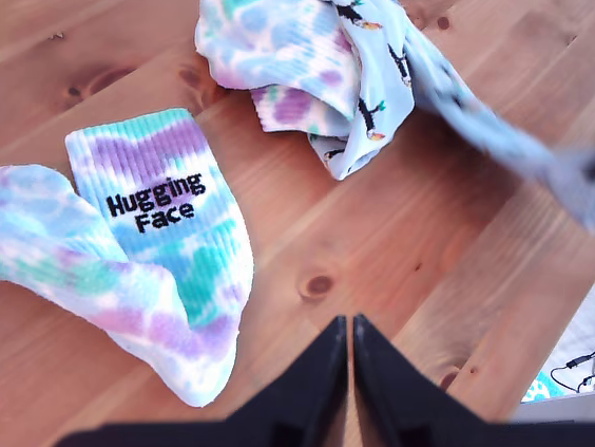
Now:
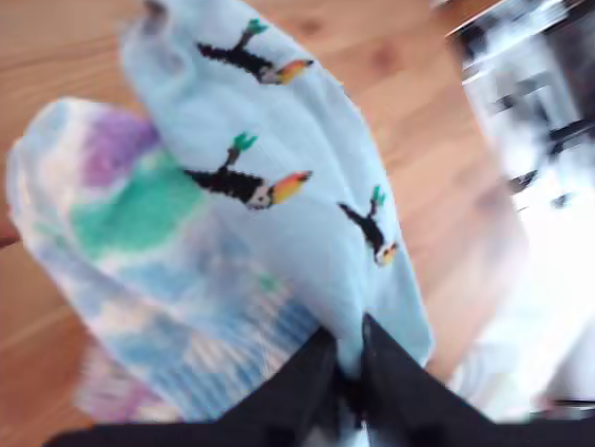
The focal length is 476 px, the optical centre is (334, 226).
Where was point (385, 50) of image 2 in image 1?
out of view
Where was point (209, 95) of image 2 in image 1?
out of view
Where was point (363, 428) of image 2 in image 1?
moved
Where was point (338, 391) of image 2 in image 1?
on the gripper
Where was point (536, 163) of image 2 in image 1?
out of view
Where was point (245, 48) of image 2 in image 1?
out of view
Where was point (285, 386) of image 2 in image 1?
on the gripper
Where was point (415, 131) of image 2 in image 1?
out of view
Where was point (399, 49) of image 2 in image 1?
out of view
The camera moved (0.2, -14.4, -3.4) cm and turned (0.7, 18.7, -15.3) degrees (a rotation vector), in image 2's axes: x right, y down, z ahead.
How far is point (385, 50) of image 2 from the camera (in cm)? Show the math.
Same point in image 1: out of view, so can't triangulate
Depth ~ 54.3 cm
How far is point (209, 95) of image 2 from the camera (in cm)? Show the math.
Same point in image 1: out of view, so can't triangulate
Depth ~ 13.1 cm
